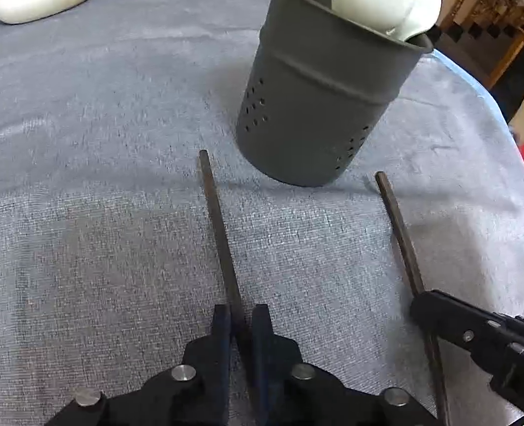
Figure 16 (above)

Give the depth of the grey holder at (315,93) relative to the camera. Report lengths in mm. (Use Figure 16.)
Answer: 126 mm.
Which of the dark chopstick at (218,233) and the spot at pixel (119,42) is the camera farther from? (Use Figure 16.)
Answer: The spot at pixel (119,42).
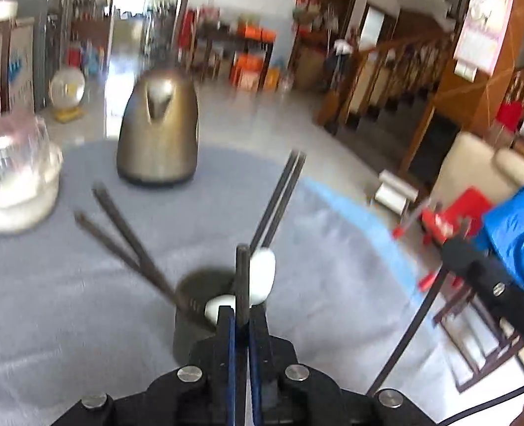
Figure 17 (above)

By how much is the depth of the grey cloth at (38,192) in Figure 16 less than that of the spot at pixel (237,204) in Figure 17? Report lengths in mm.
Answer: 421 mm.
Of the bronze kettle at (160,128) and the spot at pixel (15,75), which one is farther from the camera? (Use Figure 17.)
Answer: The spot at pixel (15,75).
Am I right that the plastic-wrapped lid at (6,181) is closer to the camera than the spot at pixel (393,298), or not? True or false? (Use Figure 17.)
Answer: True.
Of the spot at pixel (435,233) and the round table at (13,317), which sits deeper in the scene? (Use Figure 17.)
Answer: The spot at pixel (435,233).
